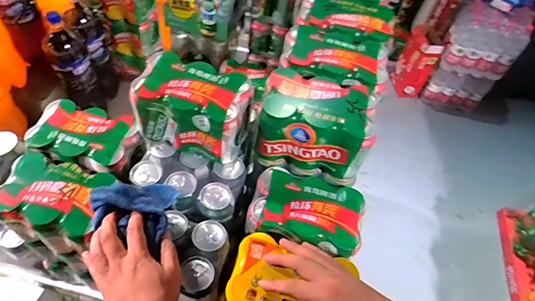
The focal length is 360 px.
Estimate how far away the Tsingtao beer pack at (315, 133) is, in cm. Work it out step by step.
Edge pixels: (259, 113), (373, 144)
Real size ≈ 21.1 cm
Size in pixels = √((373 − 259)² + (144 − 113)²) = 118 px
Depth = focal length × real size / size in pixels = 360 × 21.1 / 118 = 64.4 cm
